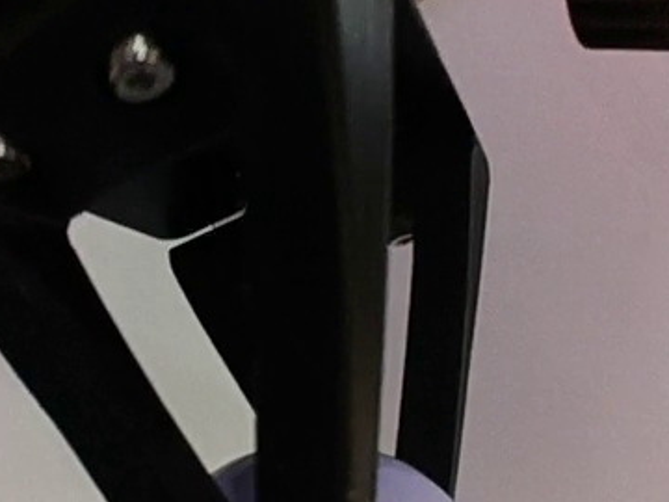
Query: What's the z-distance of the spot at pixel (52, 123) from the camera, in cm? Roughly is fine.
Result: About 6 centimeters
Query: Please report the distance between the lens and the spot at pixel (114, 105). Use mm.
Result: About 61 millimeters
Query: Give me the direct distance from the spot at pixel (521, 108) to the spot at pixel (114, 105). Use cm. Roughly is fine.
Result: About 59 centimeters
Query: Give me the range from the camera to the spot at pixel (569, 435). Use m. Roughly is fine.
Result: About 0.52 meters
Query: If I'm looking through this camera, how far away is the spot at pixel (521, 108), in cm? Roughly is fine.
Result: About 60 centimeters
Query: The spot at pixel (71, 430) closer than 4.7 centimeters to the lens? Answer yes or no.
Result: No
